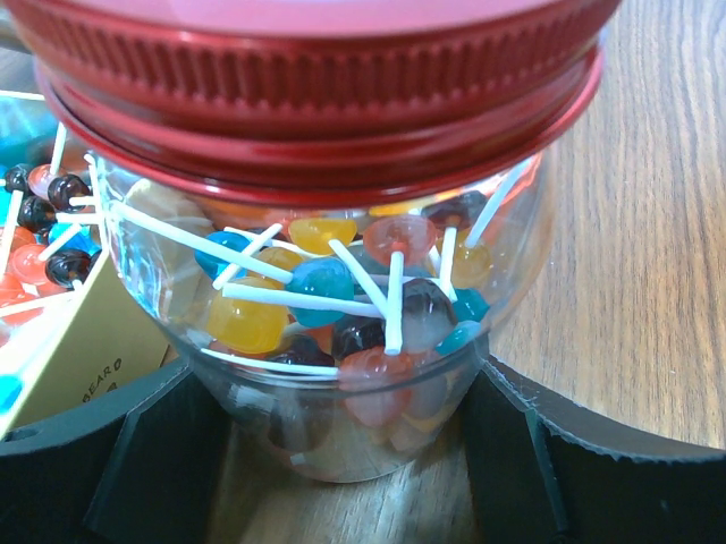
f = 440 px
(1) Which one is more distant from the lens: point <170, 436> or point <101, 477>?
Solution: The more distant is point <170, 436>.
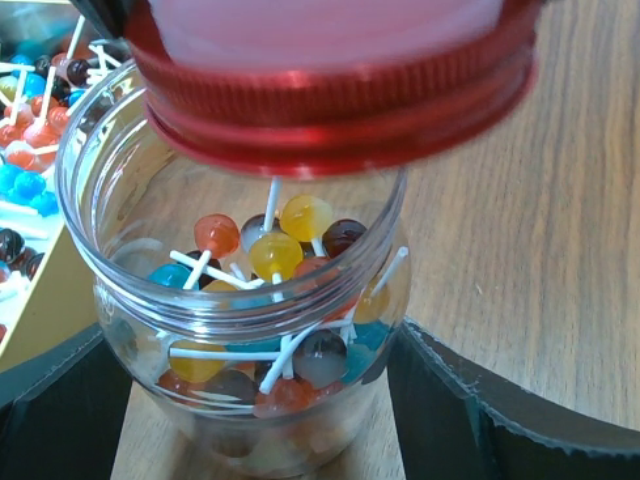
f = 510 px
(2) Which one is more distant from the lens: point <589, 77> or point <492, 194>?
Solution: The more distant is point <589, 77>.
